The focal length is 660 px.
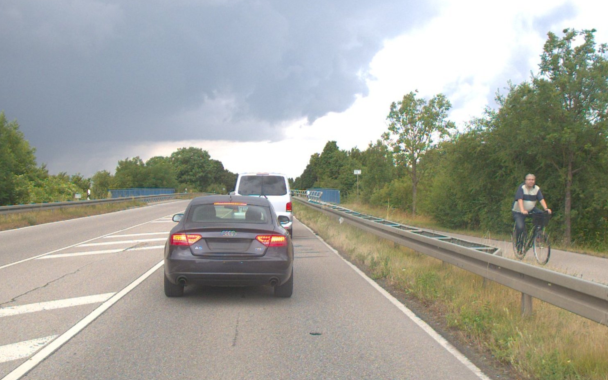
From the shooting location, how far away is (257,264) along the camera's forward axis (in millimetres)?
8419

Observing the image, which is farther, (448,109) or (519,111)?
(448,109)

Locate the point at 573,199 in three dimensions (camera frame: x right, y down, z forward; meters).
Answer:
(8.04, 0.28, 20.09)

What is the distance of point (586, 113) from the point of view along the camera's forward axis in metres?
21.3

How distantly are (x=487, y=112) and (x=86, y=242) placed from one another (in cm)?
1401

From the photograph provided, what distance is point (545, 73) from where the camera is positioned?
19.4 meters

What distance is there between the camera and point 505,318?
6.99 meters

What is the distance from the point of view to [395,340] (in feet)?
22.3

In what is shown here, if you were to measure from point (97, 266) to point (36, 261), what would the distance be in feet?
5.40

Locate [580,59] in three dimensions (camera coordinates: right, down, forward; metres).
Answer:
(7.80, -3.52, 18.97)

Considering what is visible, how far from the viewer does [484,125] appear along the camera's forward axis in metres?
21.9

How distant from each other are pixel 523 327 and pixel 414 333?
119cm

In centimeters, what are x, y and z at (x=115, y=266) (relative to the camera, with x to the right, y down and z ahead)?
(-367, 142, 1273)

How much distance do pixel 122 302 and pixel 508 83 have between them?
16.1 m

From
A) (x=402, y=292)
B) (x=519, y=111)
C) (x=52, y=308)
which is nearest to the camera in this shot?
(x=52, y=308)

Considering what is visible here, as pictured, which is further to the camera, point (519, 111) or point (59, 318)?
point (519, 111)

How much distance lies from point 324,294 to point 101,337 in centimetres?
382

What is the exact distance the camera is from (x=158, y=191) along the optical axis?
230 ft

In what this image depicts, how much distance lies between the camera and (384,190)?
4300 cm

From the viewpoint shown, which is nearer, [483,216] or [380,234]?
[380,234]

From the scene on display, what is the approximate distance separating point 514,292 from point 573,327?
1.15 metres

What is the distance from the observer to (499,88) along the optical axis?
2190 centimetres

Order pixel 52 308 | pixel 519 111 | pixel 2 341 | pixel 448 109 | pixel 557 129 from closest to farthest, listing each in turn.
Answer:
pixel 2 341, pixel 52 308, pixel 557 129, pixel 519 111, pixel 448 109
